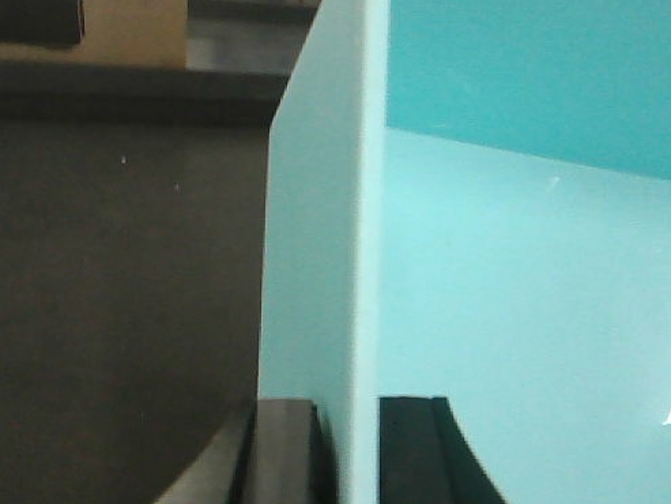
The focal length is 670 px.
Q: Out of the surface at 282,168 and the surface at 580,353, which one is the farther away?
A: The surface at 580,353 sits farther back.
Q: Depth to the blue bin @ 553,308, please. Give it in metres.
A: It's roughly 0.230 metres from the lens.
Q: From the camera's point of view, is the surface at 478,334 more than 0.42 metres away?
A: No
Q: how far behind the surface at 313,350, depth-wise, is the surface at 600,82? Give it in metres.
A: Roughly 0.074 metres.
